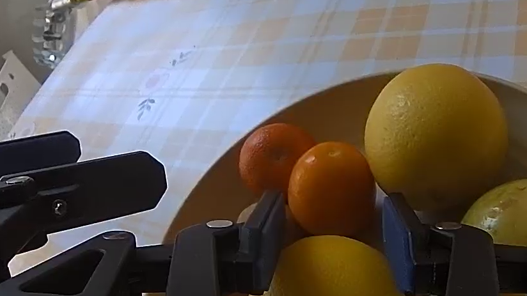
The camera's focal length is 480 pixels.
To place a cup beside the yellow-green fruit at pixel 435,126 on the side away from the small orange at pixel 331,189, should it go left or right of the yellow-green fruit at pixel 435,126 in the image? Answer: Right
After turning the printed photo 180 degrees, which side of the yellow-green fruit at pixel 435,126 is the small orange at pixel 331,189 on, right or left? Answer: Right
